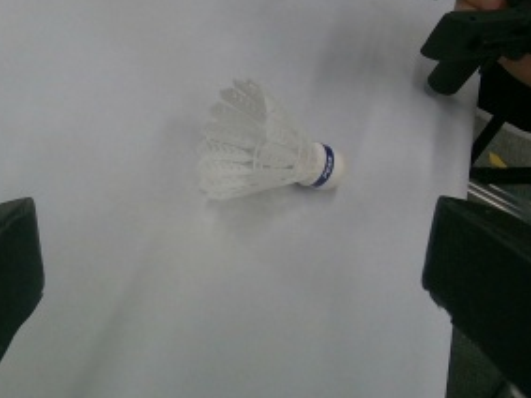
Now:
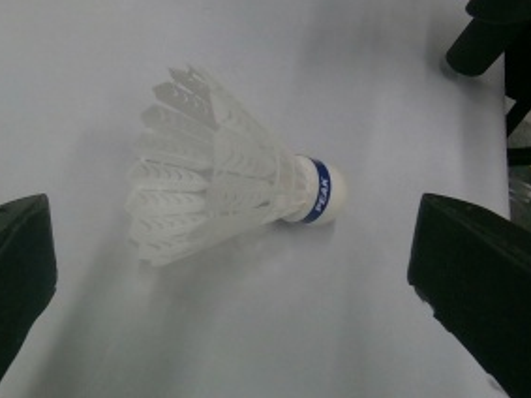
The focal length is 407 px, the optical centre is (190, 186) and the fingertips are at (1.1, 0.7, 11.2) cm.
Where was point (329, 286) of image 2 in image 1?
[330, 231]
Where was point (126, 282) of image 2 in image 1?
[196, 216]
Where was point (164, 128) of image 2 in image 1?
[224, 119]
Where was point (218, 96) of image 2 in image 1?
[267, 97]
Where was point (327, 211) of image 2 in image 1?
[330, 179]
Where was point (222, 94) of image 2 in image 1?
[269, 96]
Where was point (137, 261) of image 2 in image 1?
[205, 201]
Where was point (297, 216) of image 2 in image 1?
[309, 181]
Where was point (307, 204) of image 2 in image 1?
[317, 172]
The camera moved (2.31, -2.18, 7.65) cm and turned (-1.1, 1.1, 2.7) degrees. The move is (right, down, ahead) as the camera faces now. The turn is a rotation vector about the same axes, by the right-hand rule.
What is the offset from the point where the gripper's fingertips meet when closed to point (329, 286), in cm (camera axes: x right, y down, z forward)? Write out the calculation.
Same point in image 1: (330, 231)
Lens distortion: small
Without the rotation = (330, 231) rotated by (1.1, -1.1, -2.7) degrees = (323, 216)
Disparity in y = 216 − 286 = -70 px
Pixels from centre = 216 − 186 = 30 px
Depth = (focal length × move down − pixels from centre × move ahead) / disparity = (407 × (-2.18) − 30 × 7.65) / (-70) = (-887.26 − 229.5) / (-70) = -1116.76 / (-70) = 16.0 cm
Right of the camera = (x − centre x) × depth / focal length = (329 − 190) × 16.0 / 407 = 5.5 cm
Down from the camera = (y − centre y) × depth / focal length = (286 − 186) × 16.0 / 407 = 3.9 cm
From the fingertips = (right, down, depth) − fingertips = (5.5, 3.9, 16.0) − (1.1, 0.7, 11.2) = (4.4, 3.2, 4.8) cm
If I closed now, would that point be between the fingertips? no
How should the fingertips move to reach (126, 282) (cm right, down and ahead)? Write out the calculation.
Same point in image 1: (196, 216)
Lens distortion: small
Without the rotation = (196, 216) rotated by (1.1, -1.1, -2.7) degrees = (189, 208)
Disparity in y = 208 − 282 = -74 px
Pixels from centre = 208 − 186 = 22 px
Depth = (focal length × move down − pixels from centre × move ahead) / disparity = (407 × (-2.18) − 22 × 7.65) / (-74) = (-887.26 − 168.3) / (-74) = -1055.56 / (-74) = 14.3 cm
Right of the camera = (x − centre x) × depth / focal length = (126 − 190) × 14.3 / 407 = -2.2 cm
Down from the camera = (y − centre y) × depth / focal length = (282 − 186) × 14.3 / 407 = 3.4 cm
From the fingertips = (right, down, depth) − fingertips = (-2.2, 3.4, 14.3) − (1.1, 0.7, 11.2) = (-3.3, 2.7, 3.1) cm
If I closed now, would that point be between the fingertips? no
